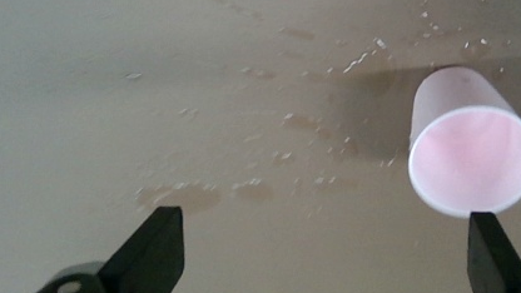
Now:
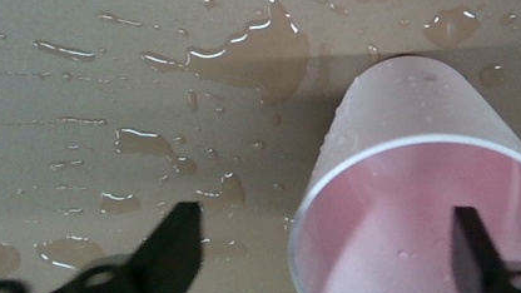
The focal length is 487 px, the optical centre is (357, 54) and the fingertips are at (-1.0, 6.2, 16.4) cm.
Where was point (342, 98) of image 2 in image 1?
[416, 92]
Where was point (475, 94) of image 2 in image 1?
[490, 87]
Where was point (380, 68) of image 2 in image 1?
[436, 74]
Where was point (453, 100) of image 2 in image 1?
[479, 92]
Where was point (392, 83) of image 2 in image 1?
[445, 83]
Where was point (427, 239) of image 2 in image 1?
[467, 166]
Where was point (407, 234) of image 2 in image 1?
[457, 163]
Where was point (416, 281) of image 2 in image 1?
[464, 182]
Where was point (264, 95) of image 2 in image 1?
[370, 93]
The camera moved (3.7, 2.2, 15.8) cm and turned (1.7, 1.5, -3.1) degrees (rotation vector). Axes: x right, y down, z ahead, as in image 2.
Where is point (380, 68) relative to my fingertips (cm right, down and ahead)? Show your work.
Same point in image 1: (436, 74)
Lens distortion: small
Without the rotation = (436, 74) rotated by (-1.7, -1.5, 3.1) degrees = (422, 92)
Disparity in x = 422 - 380 = 42 px
Pixels from centre = 422 - 357 = 65 px
Depth = (focal length · move right - pixels from centre · move ahead) / disparity = (487 · 3.7 - 65 · 15.8) / 42 = (1801.9 - 1027) / 42 = 774.9 / 42 = 18.4 cm
Right of the camera = (x - centre x) · depth / focal length = (380 - 357) · 18.4 / 487 = 0.9 cm
Down from the camera = (y - centre y) · depth / focal length = (68 - 54) · 18.4 / 487 = 0.5 cm
Offset = (right, down, depth) - fingertips = (0.9, 0.5, 18.4) - (-1.0, 6.2, 16.4) = (1.9, -5.7, 2.0) cm
Would the fingertips close on that exact spot? no
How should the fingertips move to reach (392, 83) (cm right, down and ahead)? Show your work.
Same point in image 1: (445, 83)
Lens distortion: small
Without the rotation = (445, 83) rotated by (-1.7, -1.5, 3.1) degrees = (430, 102)
Disparity in x = 430 - 392 = 38 px
Pixels from centre = 430 - 357 = 73 px
Depth = (focal length · move right - pixels from centre · move ahead) / disparity = (487 · 3.7 - 73 · 15.8) / 38 = (1801.9 - 1153.4) / 38 = 648.5 / 38 = 17.1 cm
Right of the camera = (x - centre x) · depth / focal length = (392 - 357) · 17.1 / 487 = 1.2 cm
Down from the camera = (y - centre y) · depth / focal length = (83 - 54) · 17.1 / 487 = 1.0 cm
Offset = (right, down, depth) - fingertips = (1.2, 1.0, 17.1) - (-1.0, 6.2, 16.4) = (2.2, -5.2, 0.7) cm
Would the fingertips close on that exact spot? no
